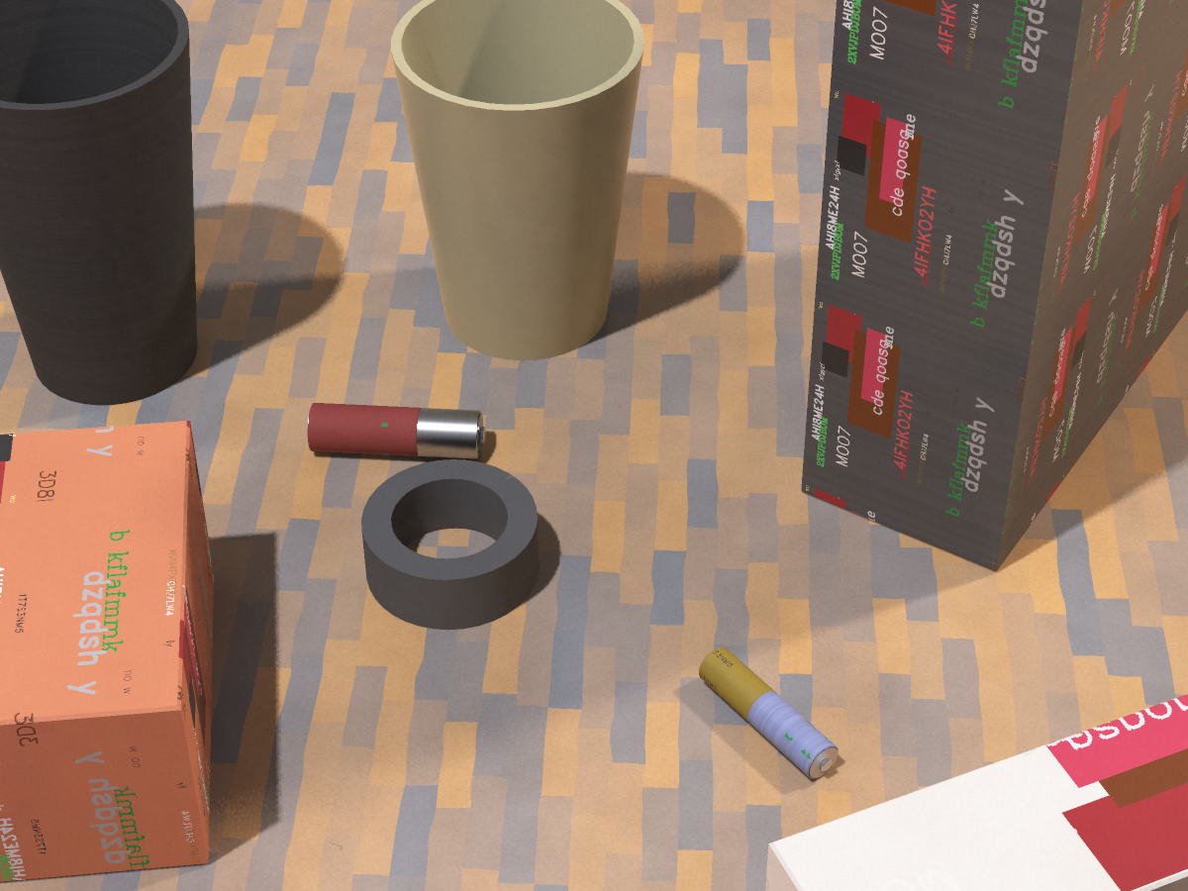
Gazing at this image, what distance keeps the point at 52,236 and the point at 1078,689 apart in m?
0.309

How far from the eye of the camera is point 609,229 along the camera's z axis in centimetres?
70.4

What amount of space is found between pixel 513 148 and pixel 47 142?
0.128 metres

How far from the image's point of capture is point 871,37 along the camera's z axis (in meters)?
0.571

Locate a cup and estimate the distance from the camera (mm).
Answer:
(521, 163), 665 mm

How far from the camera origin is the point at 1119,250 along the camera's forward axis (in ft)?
2.101

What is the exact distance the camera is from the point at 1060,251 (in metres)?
0.591

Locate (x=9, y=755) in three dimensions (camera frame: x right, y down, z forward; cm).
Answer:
(-13.6, 7.2, 54.4)

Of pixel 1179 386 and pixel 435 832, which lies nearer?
pixel 435 832

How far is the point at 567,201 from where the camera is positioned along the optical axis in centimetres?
68.0

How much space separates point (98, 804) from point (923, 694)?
21.4 centimetres

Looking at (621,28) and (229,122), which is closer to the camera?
(621,28)

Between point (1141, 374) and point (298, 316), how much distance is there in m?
0.263

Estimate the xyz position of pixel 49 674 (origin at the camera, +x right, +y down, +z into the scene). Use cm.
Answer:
(-12.7, 5.3, 54.7)

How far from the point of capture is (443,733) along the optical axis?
1.999 feet

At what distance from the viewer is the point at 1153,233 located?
667 mm

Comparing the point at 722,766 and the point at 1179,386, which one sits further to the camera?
the point at 1179,386

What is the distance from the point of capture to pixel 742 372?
2.358 feet
